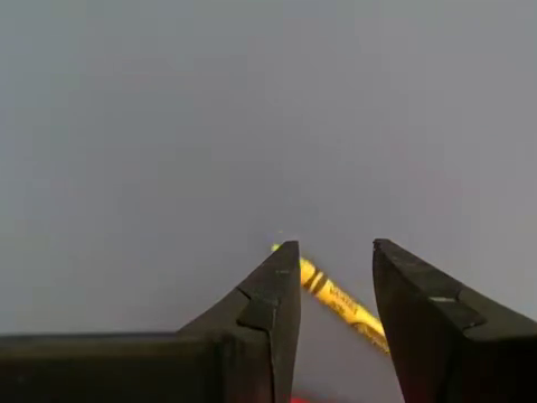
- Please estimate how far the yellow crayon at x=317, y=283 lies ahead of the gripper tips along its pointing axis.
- 0.031 m
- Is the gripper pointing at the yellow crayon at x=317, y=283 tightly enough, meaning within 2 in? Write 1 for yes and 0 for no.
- 1
